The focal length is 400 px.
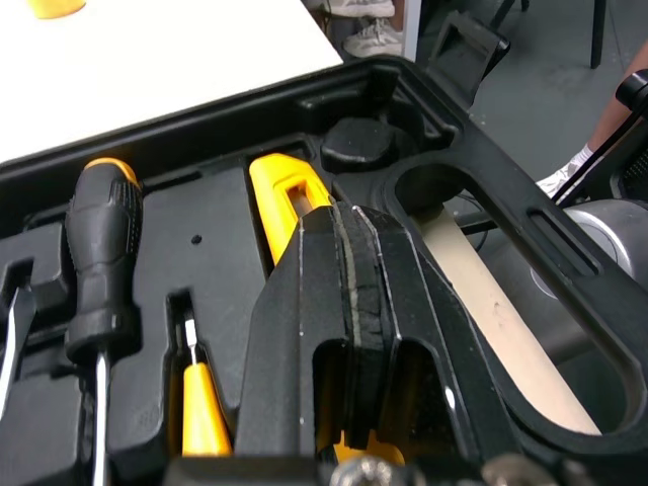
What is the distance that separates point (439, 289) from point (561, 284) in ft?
0.17

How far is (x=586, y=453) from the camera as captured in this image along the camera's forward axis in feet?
0.24

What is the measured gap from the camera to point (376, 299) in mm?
62

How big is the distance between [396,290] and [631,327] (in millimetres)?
64

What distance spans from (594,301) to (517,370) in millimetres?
40

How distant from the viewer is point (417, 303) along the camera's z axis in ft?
0.20

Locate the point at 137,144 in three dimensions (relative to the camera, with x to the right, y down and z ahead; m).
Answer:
(-0.074, -0.039, 0.158)

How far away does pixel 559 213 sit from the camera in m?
0.11

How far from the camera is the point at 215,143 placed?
166 mm

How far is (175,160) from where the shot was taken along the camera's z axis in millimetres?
165

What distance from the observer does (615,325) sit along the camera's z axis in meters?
0.09

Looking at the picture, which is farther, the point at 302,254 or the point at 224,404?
the point at 224,404

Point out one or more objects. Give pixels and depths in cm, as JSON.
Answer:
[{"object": "knife", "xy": [286, 189], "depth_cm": 13.3}]

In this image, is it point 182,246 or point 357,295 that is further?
point 182,246

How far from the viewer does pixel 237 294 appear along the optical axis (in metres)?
0.12

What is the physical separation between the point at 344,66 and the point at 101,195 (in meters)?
0.11

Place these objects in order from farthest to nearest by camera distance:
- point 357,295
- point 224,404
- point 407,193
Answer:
point 407,193
point 224,404
point 357,295

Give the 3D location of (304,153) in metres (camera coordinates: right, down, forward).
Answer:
(-0.009, -0.038, 0.170)
